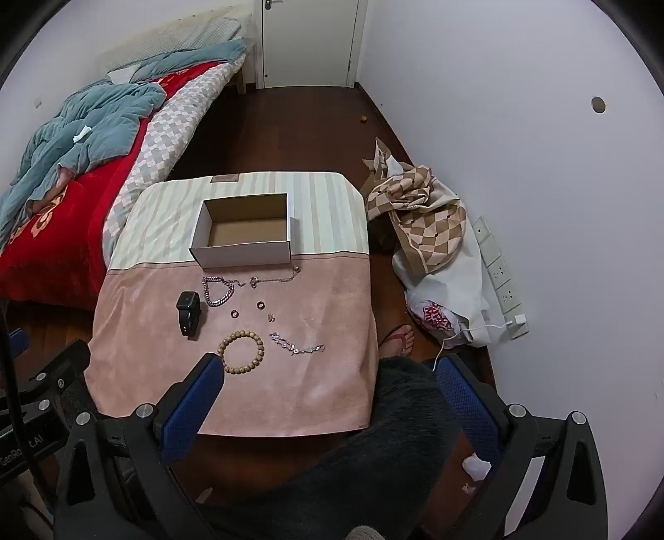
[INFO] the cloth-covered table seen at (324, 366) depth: 15.8 inches
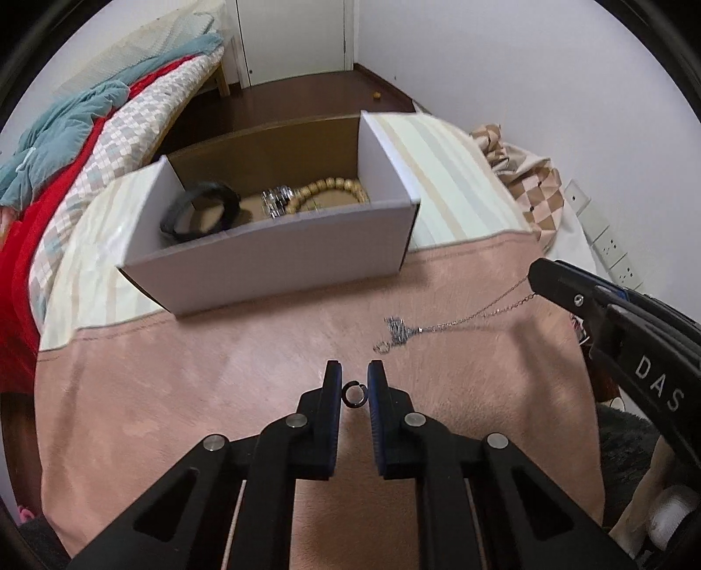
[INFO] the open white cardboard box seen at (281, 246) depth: 5.6 inches
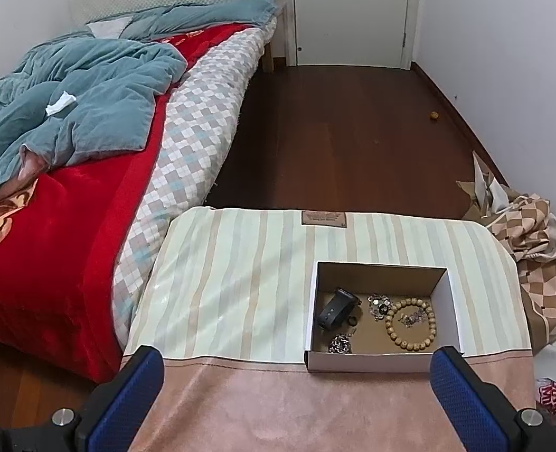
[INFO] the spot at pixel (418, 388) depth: 13.6 inches
